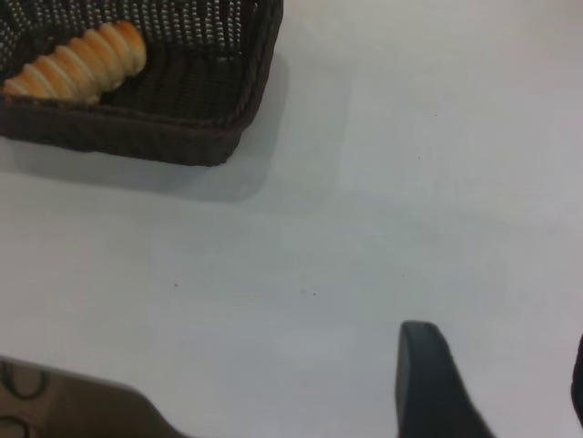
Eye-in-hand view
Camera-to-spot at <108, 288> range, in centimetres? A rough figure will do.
47 centimeters
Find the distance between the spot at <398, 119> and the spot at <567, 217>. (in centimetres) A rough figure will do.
18 centimeters
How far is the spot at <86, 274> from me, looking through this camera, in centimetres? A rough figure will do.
48 centimeters
